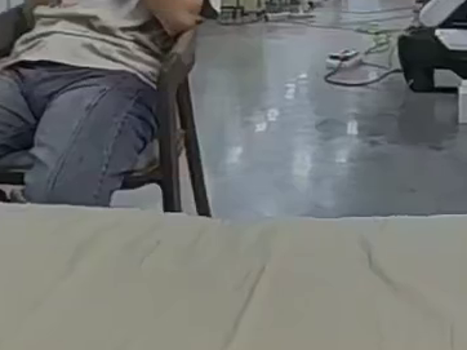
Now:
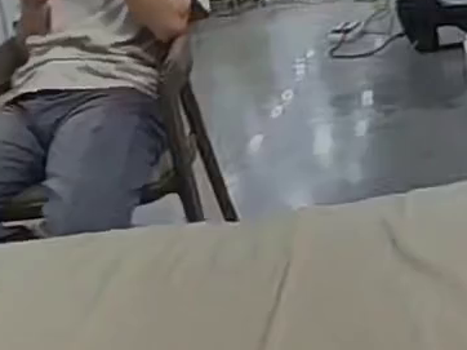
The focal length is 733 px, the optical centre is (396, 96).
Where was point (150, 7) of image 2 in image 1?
out of view
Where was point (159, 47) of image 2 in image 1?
[165, 38]
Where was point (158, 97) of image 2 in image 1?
[156, 86]
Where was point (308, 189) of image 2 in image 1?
[281, 206]
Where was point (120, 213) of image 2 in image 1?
[101, 193]
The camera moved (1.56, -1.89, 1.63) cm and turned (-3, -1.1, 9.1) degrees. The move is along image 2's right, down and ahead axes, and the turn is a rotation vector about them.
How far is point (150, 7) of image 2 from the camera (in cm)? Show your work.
Match in image 1: out of view, so can't triangulate
Depth by eye ≈ 146.6 cm
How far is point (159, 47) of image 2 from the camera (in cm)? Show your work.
Match in image 1: (165, 38)
Lens distortion: too large to triangulate
Depth by eye ≈ 152.4 cm
